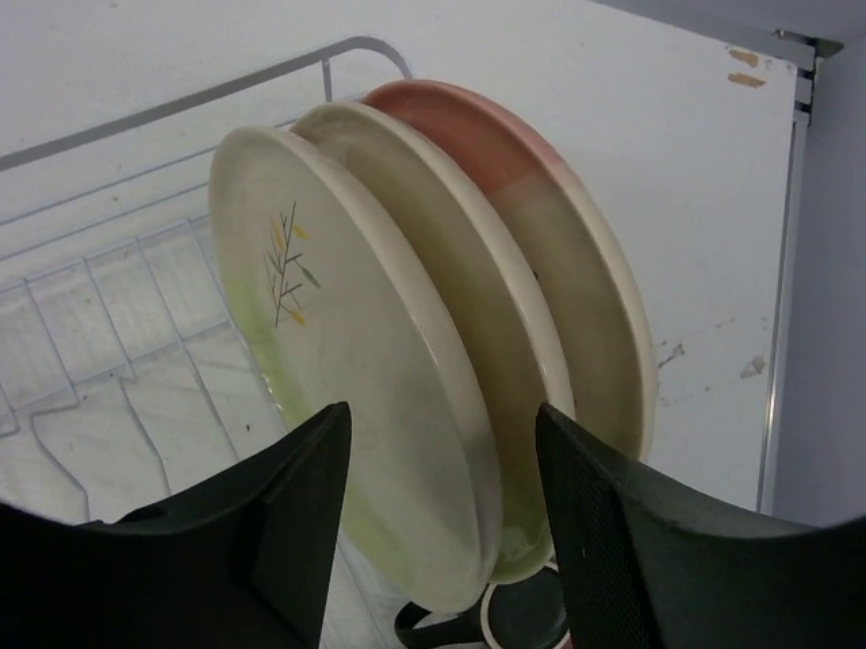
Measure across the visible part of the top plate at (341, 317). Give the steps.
True size ~ 17.7 cm
Edges: (246, 129), (480, 591)
Size in pixels = sqrt((480 - 246)**2 + (591 - 129)**2) = 518 px
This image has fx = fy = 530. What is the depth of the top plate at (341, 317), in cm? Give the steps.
Distance from the camera = focal length * true size / size in pixels = 530 * 17.7 / 518 = 18.1 cm
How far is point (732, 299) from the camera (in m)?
0.393
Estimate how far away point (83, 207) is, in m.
0.312
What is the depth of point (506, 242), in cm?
15.1
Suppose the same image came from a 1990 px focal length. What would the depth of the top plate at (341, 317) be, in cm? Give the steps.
Distance from the camera = focal length * true size / size in pixels = 1990 * 17.7 / 518 = 68.0 cm
